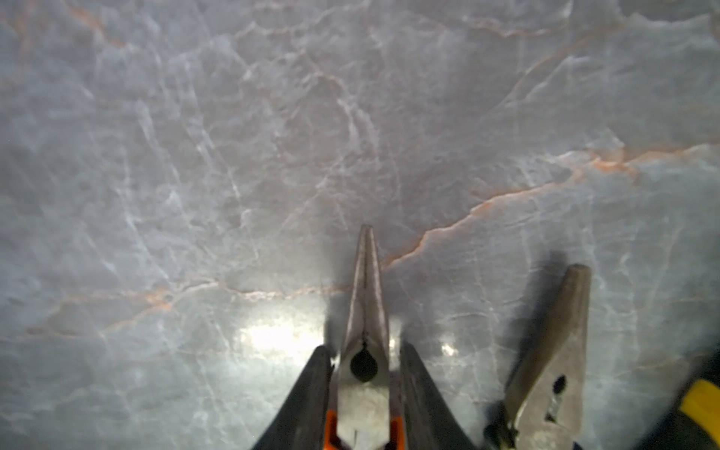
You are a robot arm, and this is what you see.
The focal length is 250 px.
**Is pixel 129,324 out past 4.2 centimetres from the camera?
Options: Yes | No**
Yes

